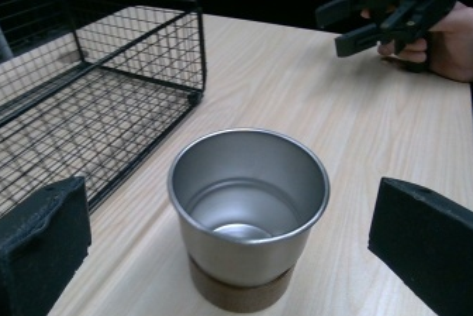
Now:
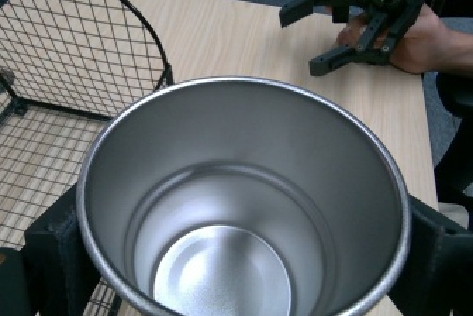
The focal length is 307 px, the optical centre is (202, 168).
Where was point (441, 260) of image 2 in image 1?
on the gripper
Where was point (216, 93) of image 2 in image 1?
moved
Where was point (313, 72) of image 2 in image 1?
[339, 52]
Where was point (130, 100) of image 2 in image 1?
[172, 75]
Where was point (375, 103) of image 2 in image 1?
[411, 98]
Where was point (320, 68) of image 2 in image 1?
[346, 46]
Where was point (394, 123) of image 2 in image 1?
[431, 113]
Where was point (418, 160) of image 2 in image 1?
[456, 143]
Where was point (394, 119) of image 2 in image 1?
[432, 110]
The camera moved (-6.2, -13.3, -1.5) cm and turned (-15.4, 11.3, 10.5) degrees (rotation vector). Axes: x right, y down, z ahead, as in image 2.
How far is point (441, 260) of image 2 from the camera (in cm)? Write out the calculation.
Same point in image 1: it moves with the camera, so can't triangulate
Depth ≈ 6.2 cm
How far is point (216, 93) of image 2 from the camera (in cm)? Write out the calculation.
Same point in image 1: it moved, so can't triangulate
Depth ≈ 8.8 cm
